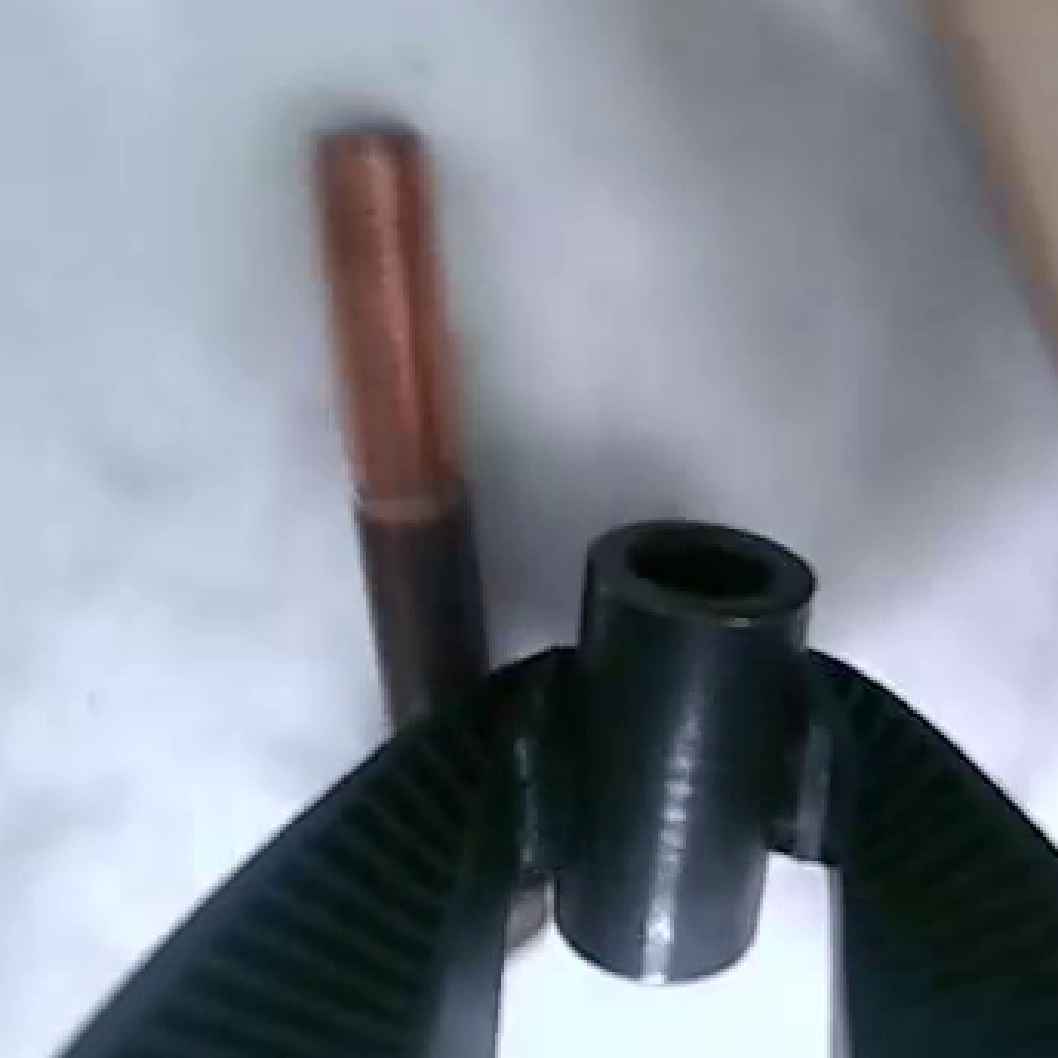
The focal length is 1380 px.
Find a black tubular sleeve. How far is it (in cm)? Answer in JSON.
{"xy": [687, 776], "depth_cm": 11.3}
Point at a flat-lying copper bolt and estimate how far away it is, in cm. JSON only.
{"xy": [395, 379], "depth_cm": 11.2}
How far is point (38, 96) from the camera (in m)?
0.109
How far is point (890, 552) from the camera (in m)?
0.125
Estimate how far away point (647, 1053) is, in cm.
15.1
